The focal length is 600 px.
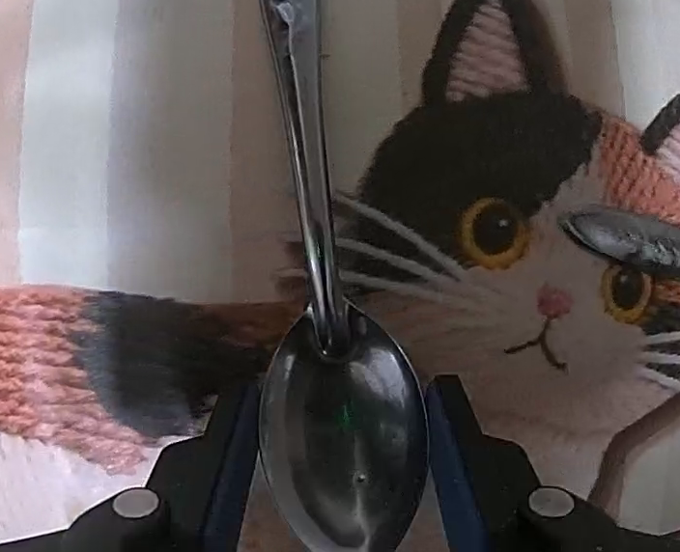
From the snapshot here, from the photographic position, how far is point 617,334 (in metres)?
0.133

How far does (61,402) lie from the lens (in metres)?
0.122

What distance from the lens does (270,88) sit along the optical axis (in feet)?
0.411

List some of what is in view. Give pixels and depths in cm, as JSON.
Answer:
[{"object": "embossed handle", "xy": [311, 200], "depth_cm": 11.8}]

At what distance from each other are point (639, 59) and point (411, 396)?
10.3cm

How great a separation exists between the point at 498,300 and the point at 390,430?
4.1cm

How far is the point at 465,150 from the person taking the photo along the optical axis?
12.9 centimetres

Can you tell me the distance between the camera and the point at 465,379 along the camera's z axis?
13.0 centimetres

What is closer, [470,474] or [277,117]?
[470,474]

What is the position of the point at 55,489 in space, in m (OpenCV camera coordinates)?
(-0.067, 0.052, 0.123)

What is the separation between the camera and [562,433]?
133mm

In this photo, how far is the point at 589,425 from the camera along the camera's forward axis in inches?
5.24

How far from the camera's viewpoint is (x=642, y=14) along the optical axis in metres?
0.132

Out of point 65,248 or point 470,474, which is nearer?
point 470,474

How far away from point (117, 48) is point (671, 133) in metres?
0.139

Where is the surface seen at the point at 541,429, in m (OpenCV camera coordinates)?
(0.048, 0.037, 0.132)

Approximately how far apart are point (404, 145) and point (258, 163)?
0.032 metres
